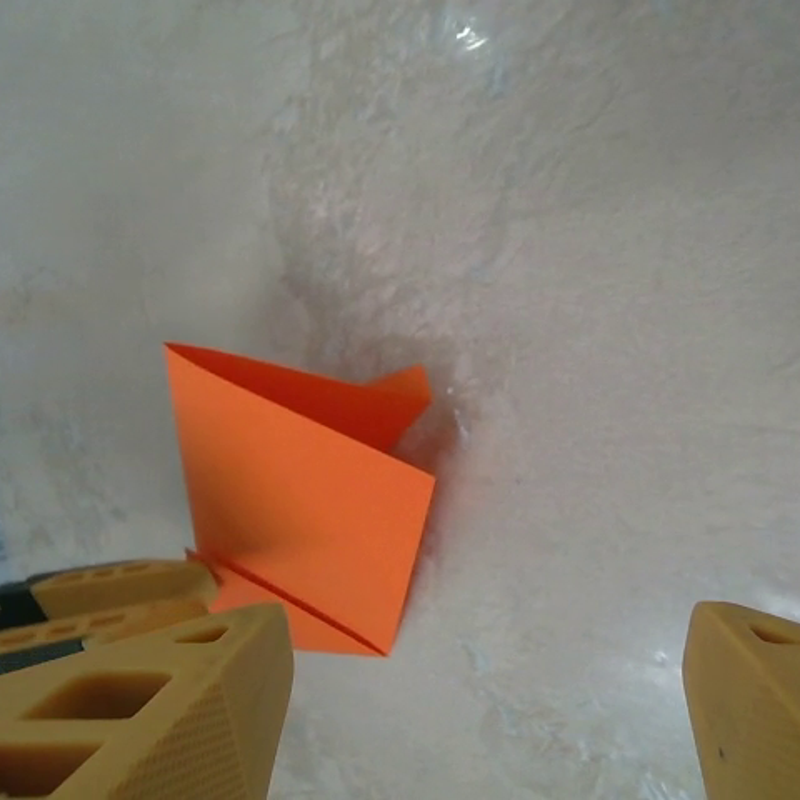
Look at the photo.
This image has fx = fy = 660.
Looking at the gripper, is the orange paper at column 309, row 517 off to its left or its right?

Left

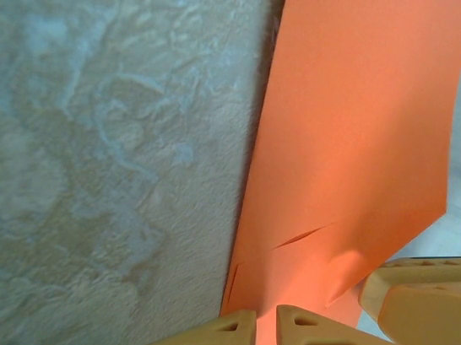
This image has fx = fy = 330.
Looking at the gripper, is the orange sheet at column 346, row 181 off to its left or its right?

Right

